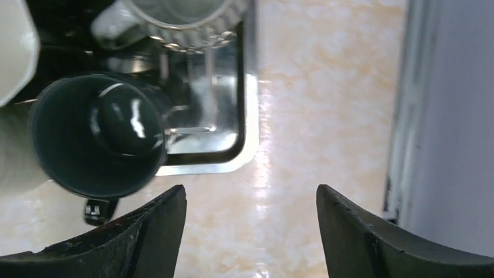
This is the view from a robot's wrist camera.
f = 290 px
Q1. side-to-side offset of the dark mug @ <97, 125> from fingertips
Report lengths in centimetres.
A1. left by 14.7 cm

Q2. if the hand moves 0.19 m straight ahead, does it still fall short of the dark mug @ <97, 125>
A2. no

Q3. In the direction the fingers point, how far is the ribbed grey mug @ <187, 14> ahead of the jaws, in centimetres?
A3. 18.3 cm

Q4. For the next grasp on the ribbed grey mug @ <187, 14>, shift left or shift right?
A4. left

